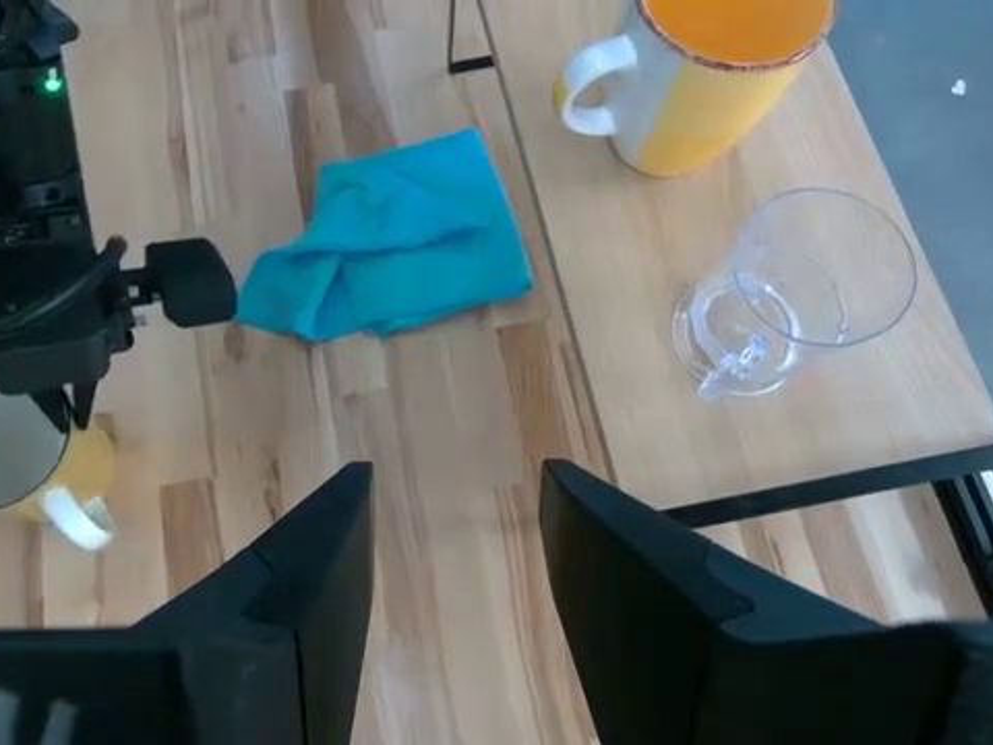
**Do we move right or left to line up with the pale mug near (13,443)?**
left

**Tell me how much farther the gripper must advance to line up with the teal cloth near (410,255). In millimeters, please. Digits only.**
424

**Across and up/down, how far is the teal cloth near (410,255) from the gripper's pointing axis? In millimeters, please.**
5 to the left and 41 down

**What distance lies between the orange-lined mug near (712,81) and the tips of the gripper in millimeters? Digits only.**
270

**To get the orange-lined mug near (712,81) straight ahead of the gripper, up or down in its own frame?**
up

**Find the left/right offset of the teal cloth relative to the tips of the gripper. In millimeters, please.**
5 to the left

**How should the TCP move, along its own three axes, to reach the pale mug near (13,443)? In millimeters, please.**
235 to the left, 116 down and 248 forward

